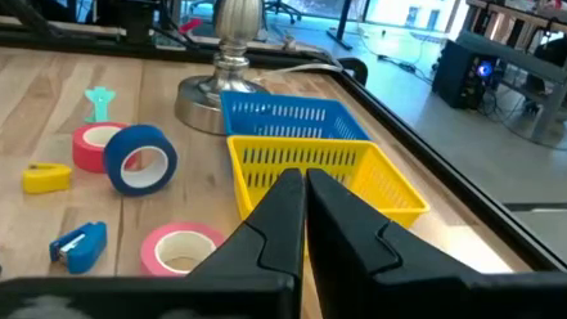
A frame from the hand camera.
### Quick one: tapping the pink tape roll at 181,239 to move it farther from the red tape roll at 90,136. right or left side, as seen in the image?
left

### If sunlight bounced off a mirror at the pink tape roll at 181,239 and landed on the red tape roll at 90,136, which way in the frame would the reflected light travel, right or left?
left

